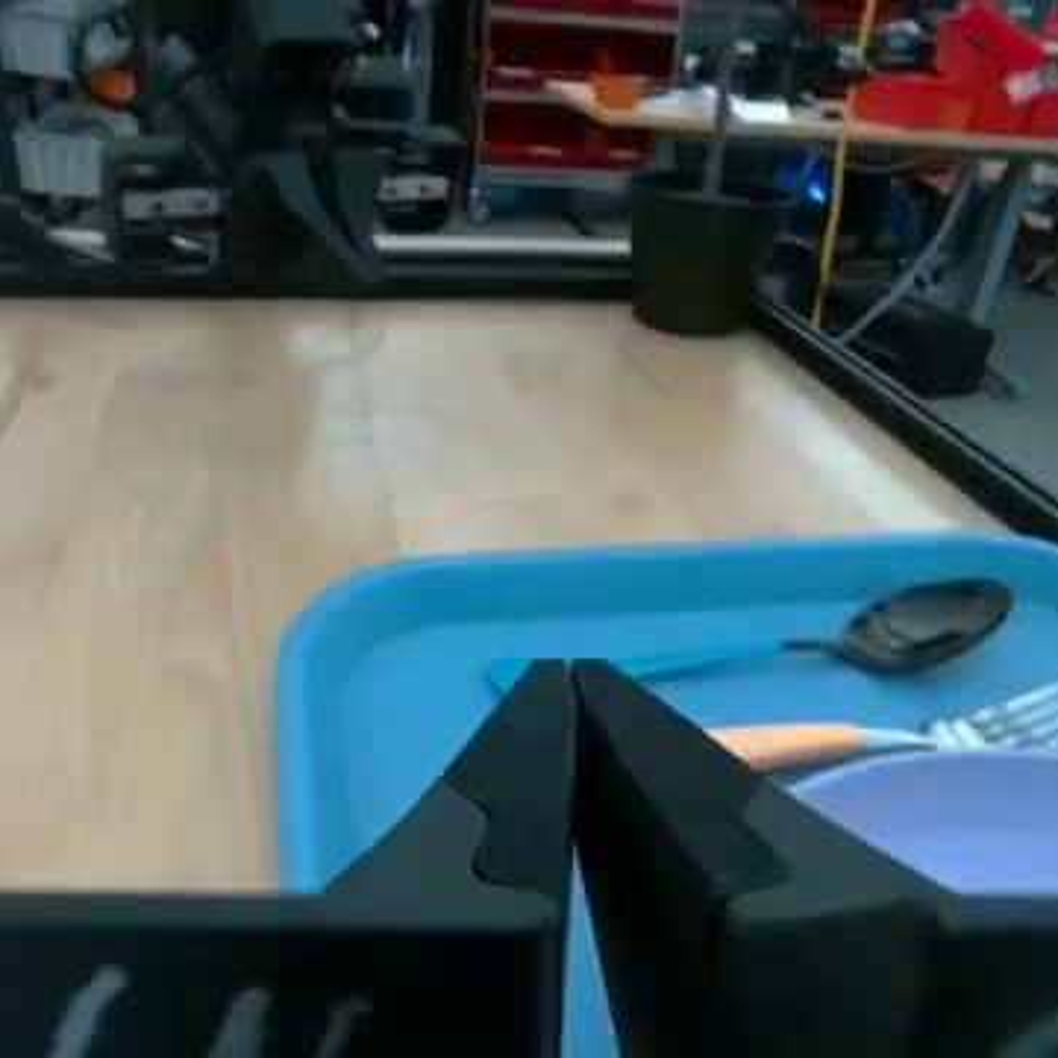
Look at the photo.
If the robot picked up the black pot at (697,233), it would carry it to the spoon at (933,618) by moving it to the right in the frame.
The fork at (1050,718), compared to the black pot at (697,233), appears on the right side in the image.
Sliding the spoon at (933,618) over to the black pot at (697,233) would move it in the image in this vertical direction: up.
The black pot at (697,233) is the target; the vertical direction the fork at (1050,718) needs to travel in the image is up.
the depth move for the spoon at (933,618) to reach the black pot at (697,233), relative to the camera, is farther
